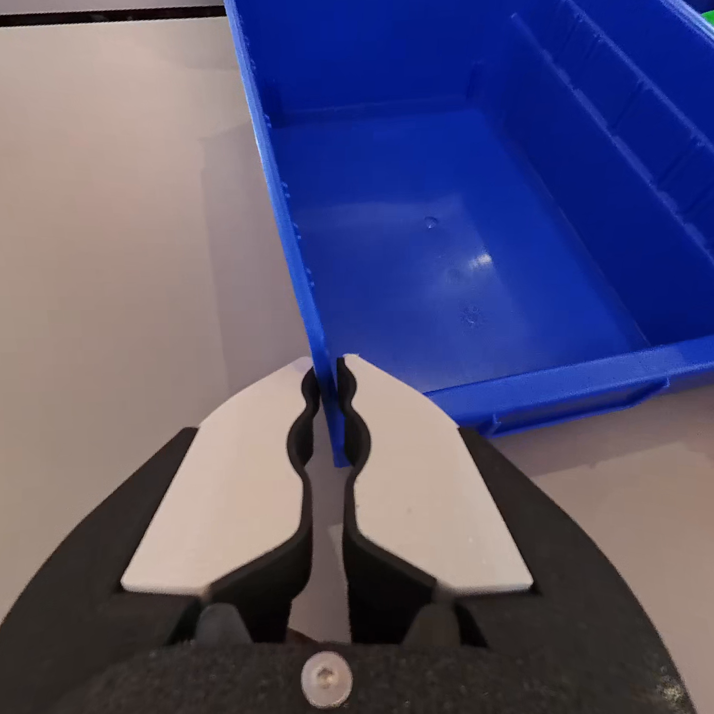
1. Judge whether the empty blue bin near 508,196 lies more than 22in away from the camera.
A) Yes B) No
B
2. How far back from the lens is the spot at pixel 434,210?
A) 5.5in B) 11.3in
B
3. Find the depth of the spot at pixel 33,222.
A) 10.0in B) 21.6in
A
